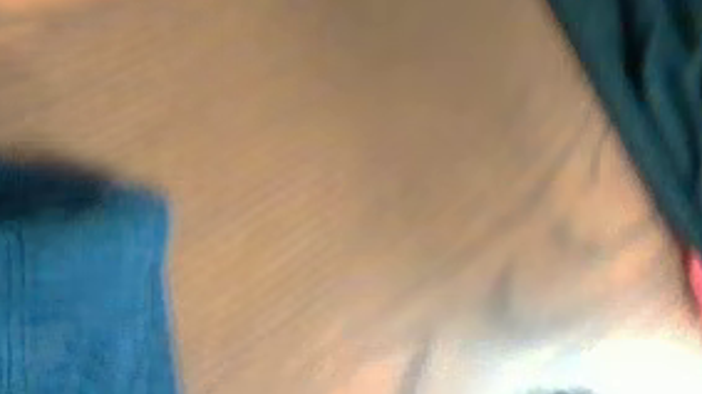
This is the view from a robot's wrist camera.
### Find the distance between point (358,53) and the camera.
14.9 inches.

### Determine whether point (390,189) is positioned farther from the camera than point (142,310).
Yes.

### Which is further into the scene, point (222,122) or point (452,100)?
Point (452,100).

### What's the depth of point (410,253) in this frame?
14.7 inches.

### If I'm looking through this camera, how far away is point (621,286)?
19.5 inches.

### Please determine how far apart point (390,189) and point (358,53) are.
2.6 inches.

